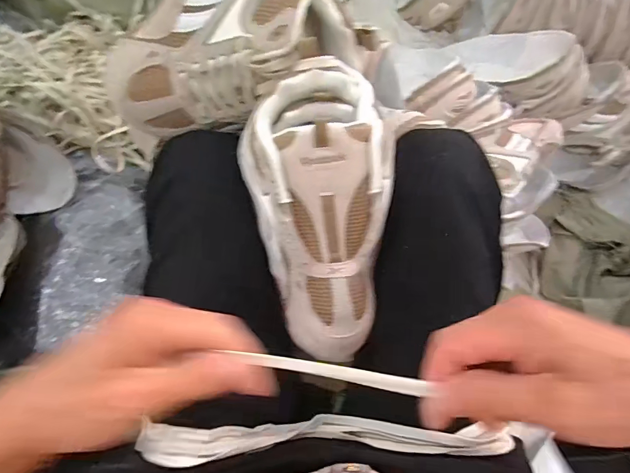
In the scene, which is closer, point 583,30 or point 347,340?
point 347,340

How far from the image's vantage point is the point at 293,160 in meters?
0.299

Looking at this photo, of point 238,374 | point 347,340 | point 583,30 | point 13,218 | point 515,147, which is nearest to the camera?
point 238,374

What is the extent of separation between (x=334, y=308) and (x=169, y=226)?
175 mm

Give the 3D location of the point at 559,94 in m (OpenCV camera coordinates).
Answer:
(0.437, -0.253, 0.690)

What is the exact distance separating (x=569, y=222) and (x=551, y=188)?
15.5 cm

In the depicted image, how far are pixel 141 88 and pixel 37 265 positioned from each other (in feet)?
1.321

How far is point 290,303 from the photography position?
0.371 meters

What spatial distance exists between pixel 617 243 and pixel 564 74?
31.3 centimetres

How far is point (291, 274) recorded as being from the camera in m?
0.353

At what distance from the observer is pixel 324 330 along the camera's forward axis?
347mm

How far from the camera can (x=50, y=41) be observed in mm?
763

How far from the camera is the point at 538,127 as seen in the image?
0.584 m

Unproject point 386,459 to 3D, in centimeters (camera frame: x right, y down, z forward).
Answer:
(6.3, 19.5, 34.3)

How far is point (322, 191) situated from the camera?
309mm

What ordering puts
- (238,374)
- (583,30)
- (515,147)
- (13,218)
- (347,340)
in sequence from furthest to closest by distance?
(583,30)
(13,218)
(515,147)
(347,340)
(238,374)

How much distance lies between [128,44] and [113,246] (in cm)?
37.3

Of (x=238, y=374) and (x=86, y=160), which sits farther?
(x=86, y=160)

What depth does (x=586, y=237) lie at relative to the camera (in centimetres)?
70.6

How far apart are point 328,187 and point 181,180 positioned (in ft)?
0.506

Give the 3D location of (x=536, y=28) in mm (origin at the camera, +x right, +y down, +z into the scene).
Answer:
(446, -416, 776)

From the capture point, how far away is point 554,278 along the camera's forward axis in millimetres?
720

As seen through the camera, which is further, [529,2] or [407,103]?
[529,2]
